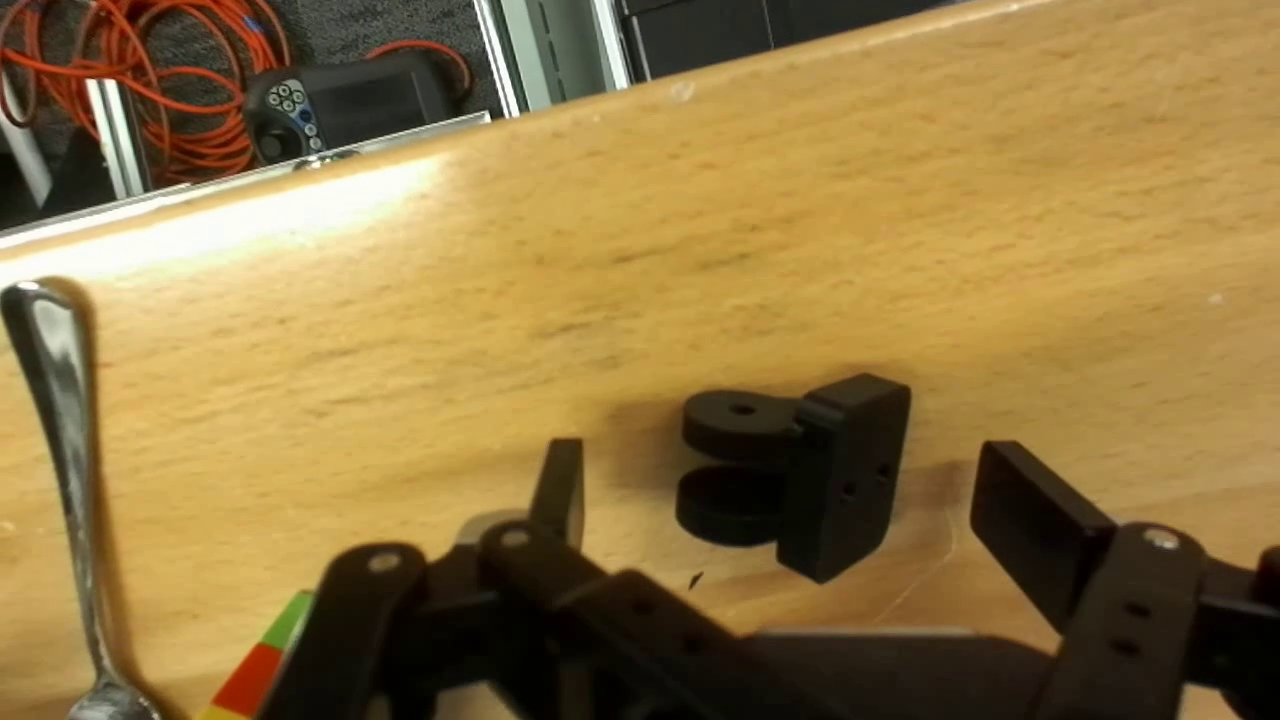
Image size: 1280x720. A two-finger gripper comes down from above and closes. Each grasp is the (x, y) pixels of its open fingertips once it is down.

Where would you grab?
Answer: [[779, 570], [831, 326]]

